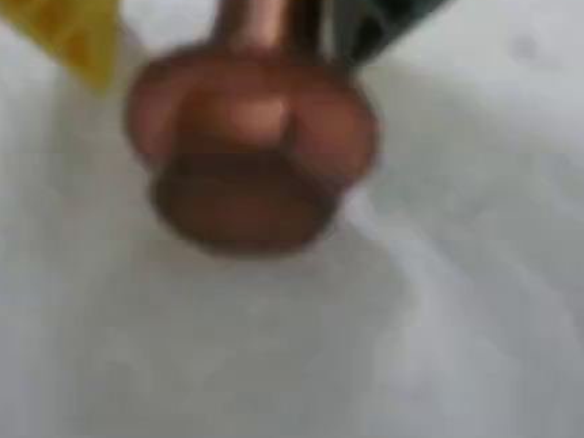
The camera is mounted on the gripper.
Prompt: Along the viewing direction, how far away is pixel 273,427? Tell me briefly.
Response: Relative to the camera, pixel 273,427 sits at a depth of 147 mm.

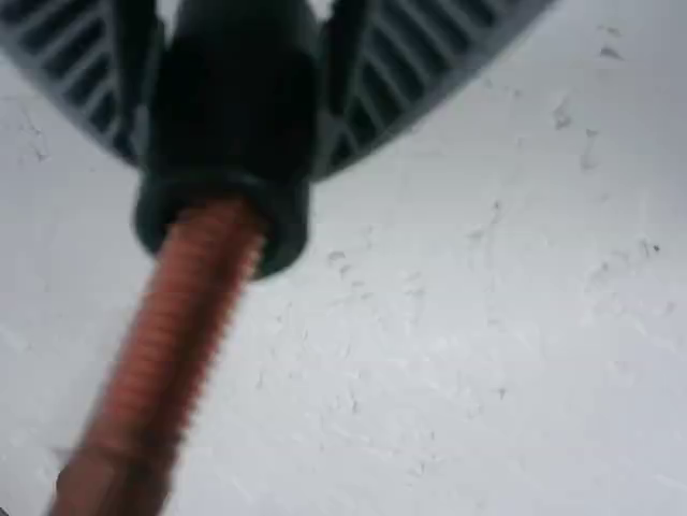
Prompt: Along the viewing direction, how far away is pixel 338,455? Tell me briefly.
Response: Relative to the camera, pixel 338,455 sits at a depth of 206 mm.

